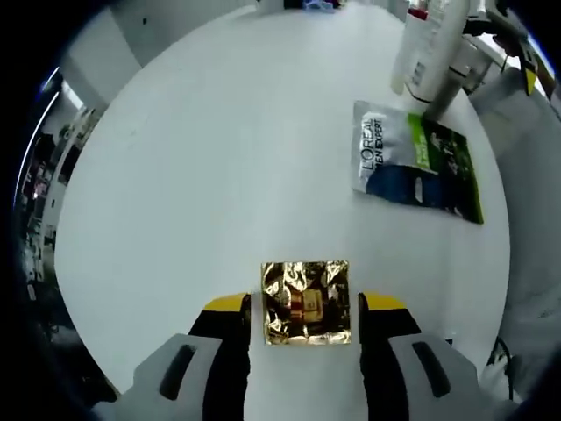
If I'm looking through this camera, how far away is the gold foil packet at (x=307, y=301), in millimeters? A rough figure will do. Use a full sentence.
Looking through the camera, the gold foil packet at (x=307, y=301) is about 122 millimeters away.

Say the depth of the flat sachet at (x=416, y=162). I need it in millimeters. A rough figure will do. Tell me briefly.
The depth of the flat sachet at (x=416, y=162) is 145 millimeters.

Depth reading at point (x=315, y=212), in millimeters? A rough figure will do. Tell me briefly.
The camera is separated from point (x=315, y=212) by 142 millimeters.

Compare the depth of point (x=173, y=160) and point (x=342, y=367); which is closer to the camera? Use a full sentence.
Between point (x=173, y=160) and point (x=342, y=367), the one closer to the camera is point (x=342, y=367).

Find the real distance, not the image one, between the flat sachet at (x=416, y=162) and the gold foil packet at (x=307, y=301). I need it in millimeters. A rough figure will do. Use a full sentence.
In the real scene, the flat sachet at (x=416, y=162) and the gold foil packet at (x=307, y=301) are separated by 155 millimeters, point to point.

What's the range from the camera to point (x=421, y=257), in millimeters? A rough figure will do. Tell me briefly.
The depth at point (x=421, y=257) is 124 millimeters.

